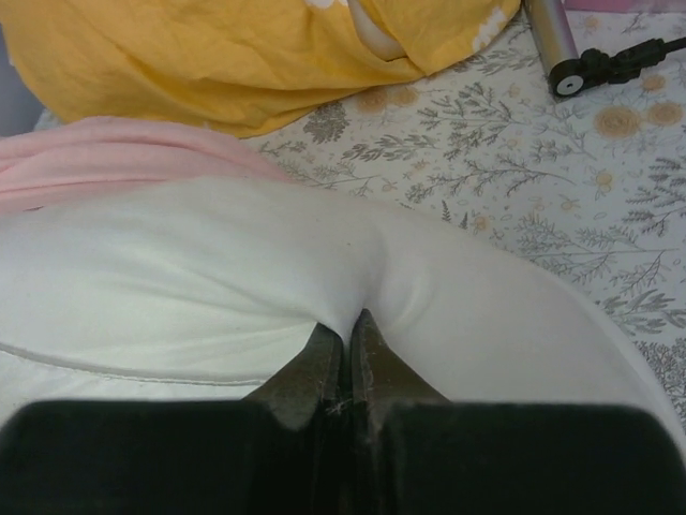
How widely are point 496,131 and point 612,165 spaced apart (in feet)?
0.379

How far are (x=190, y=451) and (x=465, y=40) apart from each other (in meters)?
0.557

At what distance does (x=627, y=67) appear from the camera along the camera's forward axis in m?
0.431

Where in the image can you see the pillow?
(214,268)

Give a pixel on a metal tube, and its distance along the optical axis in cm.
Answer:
(552,32), 47.2 cm

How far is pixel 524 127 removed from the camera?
18.54 inches

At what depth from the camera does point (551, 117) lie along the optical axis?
465mm

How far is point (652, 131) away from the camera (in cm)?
42.4

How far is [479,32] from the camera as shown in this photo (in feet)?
1.665

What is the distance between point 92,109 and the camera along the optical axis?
57.9cm

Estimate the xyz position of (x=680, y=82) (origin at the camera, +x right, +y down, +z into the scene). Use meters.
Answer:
(0.322, -0.168, 0.435)

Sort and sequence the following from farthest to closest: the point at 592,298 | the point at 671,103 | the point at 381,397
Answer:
the point at 671,103 → the point at 592,298 → the point at 381,397

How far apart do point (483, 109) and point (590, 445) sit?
513 millimetres

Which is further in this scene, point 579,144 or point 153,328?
point 579,144

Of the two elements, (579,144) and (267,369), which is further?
(579,144)

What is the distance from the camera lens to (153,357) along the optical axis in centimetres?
16.0

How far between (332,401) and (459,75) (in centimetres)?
52.0

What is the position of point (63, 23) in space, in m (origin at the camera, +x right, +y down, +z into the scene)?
(-0.308, -0.258, 0.514)

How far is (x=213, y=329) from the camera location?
15.8cm
